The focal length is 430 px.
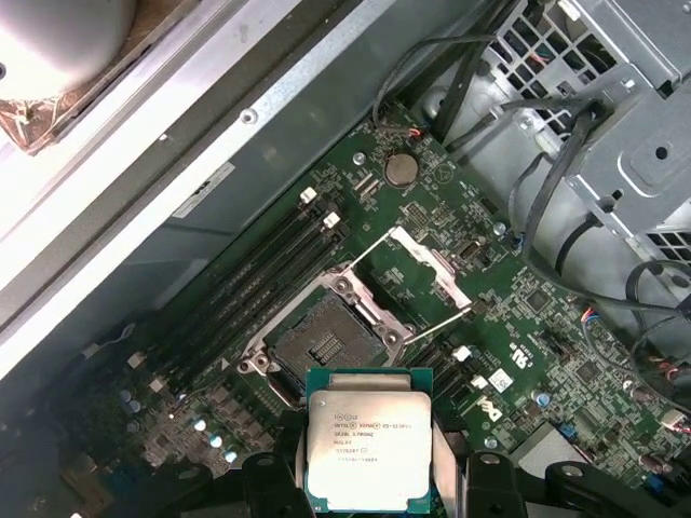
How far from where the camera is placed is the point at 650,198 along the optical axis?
0.196m

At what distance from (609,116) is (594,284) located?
5.05 inches

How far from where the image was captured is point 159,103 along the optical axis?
11.61 inches

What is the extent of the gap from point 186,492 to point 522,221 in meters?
0.262

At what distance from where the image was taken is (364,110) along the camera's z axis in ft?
0.871

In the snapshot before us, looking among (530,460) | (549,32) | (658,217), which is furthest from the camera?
(530,460)

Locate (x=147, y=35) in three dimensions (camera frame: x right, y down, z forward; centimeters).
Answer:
(-13.5, -15.6, 28.7)

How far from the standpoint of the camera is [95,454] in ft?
0.877

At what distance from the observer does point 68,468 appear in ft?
0.841

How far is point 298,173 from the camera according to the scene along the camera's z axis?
0.885ft

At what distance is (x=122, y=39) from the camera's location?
0.938ft

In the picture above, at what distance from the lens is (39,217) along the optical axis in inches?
11.57

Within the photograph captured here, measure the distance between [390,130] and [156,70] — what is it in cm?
17.0

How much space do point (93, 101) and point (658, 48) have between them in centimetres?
33.4

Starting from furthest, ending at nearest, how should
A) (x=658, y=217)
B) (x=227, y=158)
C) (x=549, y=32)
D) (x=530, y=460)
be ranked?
1. (x=530, y=460)
2. (x=549, y=32)
3. (x=658, y=217)
4. (x=227, y=158)

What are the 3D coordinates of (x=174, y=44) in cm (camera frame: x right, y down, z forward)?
(-11.8, -15.2, 29.3)

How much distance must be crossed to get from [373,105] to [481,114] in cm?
8.1

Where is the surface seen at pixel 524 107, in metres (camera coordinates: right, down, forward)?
(0.117, -0.103, 0.278)

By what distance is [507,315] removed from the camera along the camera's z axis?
28.1 centimetres

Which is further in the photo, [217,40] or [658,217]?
[217,40]

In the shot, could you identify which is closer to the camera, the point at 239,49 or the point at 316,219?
the point at 316,219

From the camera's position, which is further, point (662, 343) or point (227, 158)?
point (662, 343)

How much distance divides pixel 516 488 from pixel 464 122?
0.251 metres
